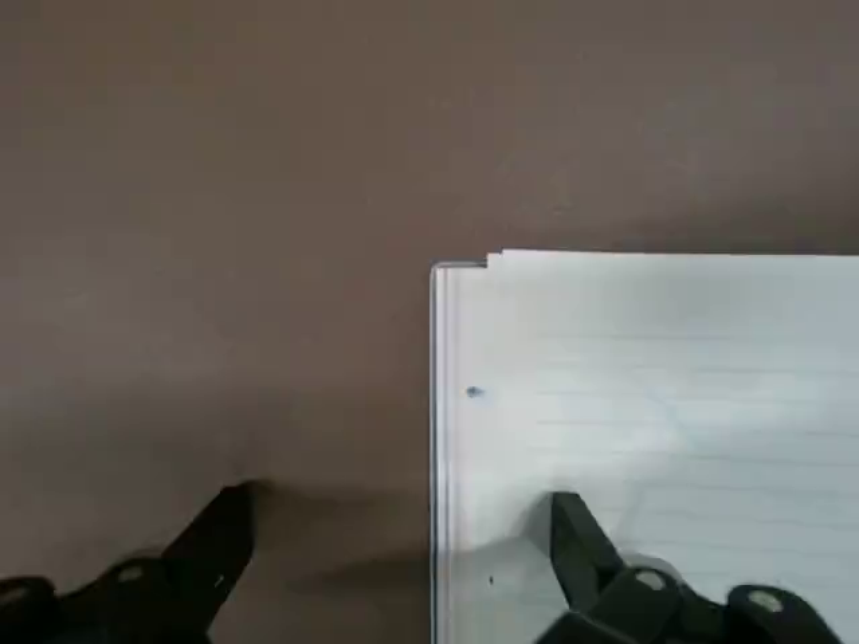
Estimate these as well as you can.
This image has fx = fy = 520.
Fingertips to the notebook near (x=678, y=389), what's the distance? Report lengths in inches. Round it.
3
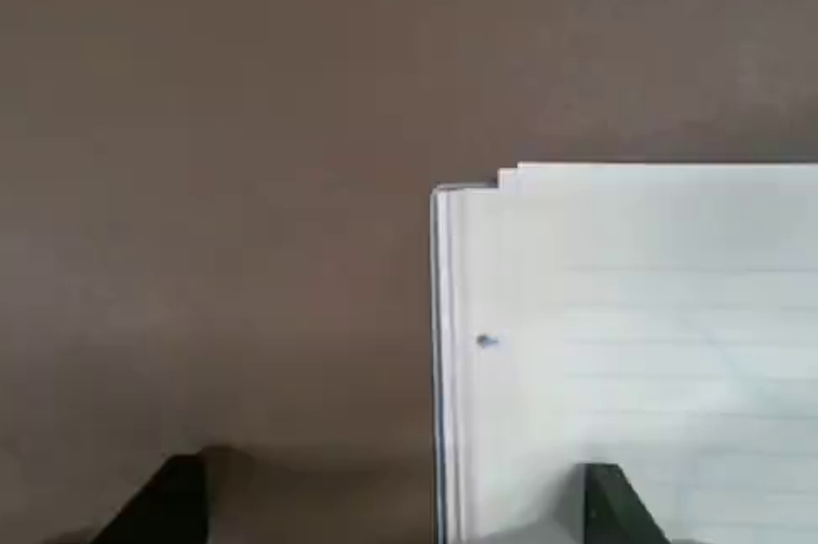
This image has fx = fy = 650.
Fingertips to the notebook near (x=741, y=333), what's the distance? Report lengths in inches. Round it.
3
